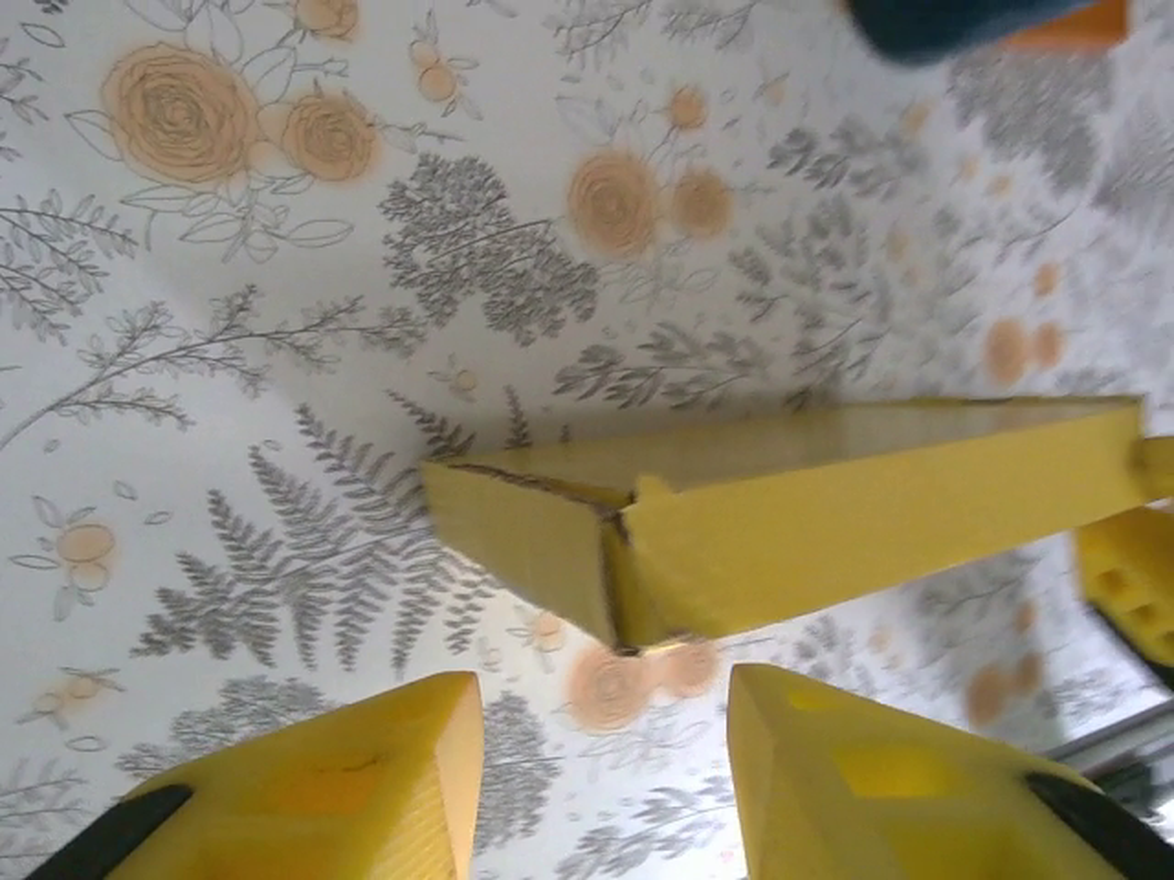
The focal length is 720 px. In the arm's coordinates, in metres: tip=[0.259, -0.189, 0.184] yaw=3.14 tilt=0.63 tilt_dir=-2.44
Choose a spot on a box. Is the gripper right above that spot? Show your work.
Box: at (710, 530)
Going straight down, the gripper lands at: (358, 518)
Error right in the image: about 0.040 m
Error up in the image: about 0.014 m
Image right, in the arm's axes = (cos(yaw), sin(yaw)) = (cos(3.14), sin(3.14)) = (-1.000, 0.002)
Image up, in the arm's axes = (-sin(yaw), cos(yaw)) = (-0.002, -1.000)
Move = error right * image right + error up * image up = 0.040 * (-1.000, 0.002) + 0.014 * (-0.002, -1.000) = (-0.040, -0.014) m
Target = tip + move = (0.259, -0.189) + (-0.040, -0.014) = (0.219, -0.203) m
Length of the move = sqrt((-0.040)^2 + (-0.014)^2) = 0.042 m
Lined up (within 0.02 m)? 0.042 >= 0.02, so no
